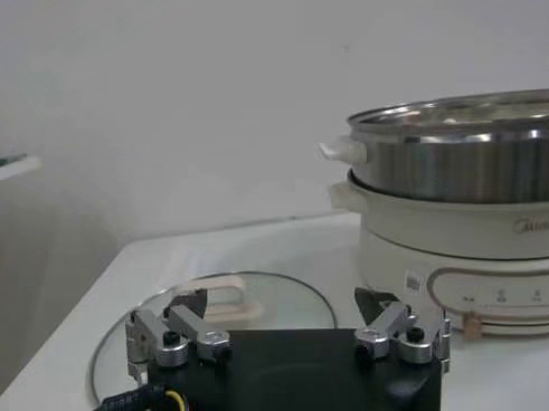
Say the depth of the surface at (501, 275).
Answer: 34.3 cm
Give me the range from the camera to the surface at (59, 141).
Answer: 71.5 cm
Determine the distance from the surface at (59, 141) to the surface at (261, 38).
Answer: 44.3 cm
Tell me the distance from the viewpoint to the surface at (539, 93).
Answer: 49.4 cm
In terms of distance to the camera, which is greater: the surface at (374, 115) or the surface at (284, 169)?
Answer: the surface at (284, 169)
